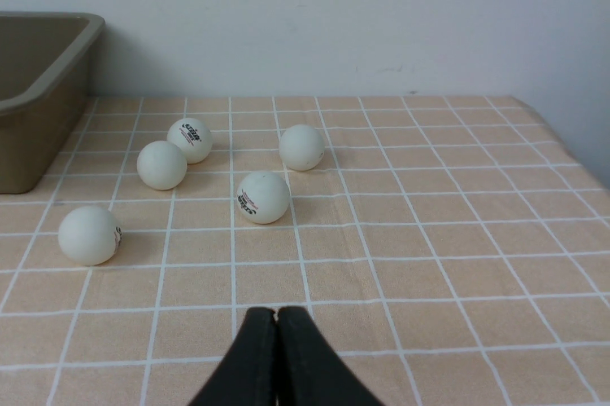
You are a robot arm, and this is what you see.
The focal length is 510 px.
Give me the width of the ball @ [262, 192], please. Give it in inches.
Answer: 1.5 in
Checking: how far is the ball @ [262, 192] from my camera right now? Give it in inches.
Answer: 14.3 in
